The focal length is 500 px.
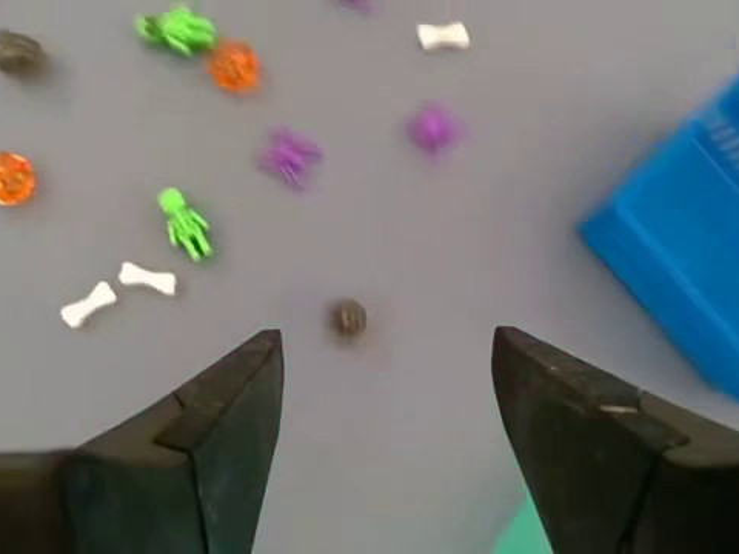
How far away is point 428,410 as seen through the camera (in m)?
0.25

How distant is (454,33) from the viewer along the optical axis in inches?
10.28

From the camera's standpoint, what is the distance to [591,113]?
10.86 inches

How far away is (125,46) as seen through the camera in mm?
236

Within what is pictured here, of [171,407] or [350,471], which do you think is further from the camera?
[350,471]

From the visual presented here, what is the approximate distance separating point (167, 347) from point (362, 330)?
0.308 ft

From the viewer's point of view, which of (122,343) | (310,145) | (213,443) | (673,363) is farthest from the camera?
(673,363)

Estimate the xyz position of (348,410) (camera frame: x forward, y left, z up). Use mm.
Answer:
(243, 10, -65)

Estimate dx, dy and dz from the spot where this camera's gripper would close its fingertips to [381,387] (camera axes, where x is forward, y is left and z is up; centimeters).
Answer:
(13.7, -0.1, -3.5)

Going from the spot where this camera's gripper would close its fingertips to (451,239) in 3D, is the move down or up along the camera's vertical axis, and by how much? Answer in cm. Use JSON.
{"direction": "up", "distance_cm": 3.8}

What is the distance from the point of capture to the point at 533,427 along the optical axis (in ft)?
0.29

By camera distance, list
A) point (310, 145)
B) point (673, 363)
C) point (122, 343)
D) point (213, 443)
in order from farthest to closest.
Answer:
point (673, 363) → point (310, 145) → point (122, 343) → point (213, 443)

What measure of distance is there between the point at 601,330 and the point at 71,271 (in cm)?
26.7

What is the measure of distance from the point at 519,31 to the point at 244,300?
0.20m

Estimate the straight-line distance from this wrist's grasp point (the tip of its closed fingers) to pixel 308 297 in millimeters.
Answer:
139

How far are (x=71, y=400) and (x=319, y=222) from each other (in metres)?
0.14

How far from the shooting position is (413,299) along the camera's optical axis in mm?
253

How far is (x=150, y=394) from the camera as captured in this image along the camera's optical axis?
228 mm

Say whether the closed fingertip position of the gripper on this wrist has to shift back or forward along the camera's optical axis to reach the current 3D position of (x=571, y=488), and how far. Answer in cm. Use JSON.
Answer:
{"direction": "back", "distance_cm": 3.1}

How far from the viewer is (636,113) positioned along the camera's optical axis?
28.0 centimetres

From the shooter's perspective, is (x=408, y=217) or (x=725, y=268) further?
(x=725, y=268)

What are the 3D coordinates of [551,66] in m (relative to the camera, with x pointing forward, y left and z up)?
(0.274, -0.098, 0.113)

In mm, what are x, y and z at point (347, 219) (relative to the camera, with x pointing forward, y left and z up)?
(249, 11, 29)

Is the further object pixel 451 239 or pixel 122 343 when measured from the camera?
pixel 451 239

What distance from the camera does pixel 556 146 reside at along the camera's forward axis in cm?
27.1

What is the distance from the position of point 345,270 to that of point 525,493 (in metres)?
0.14

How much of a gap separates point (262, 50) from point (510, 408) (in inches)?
8.67
